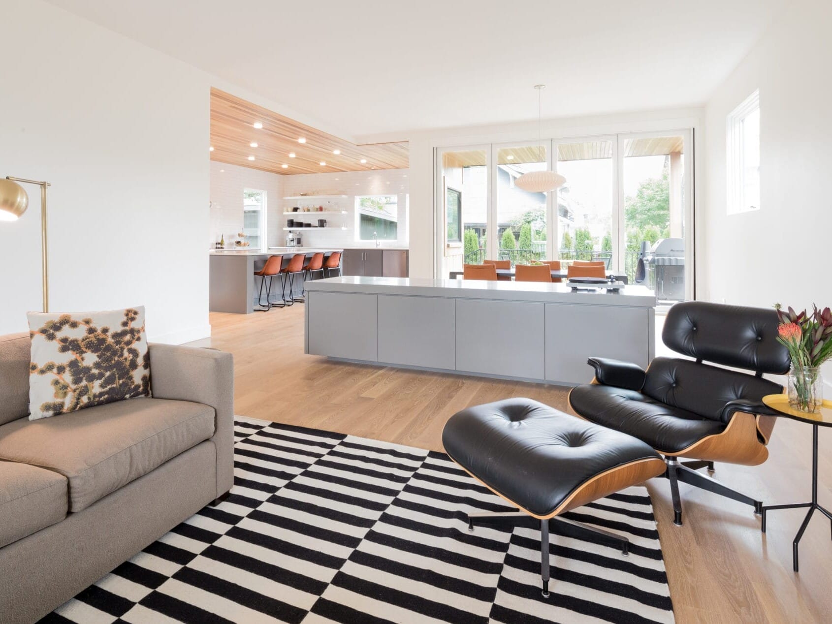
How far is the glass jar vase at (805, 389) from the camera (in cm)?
164.3
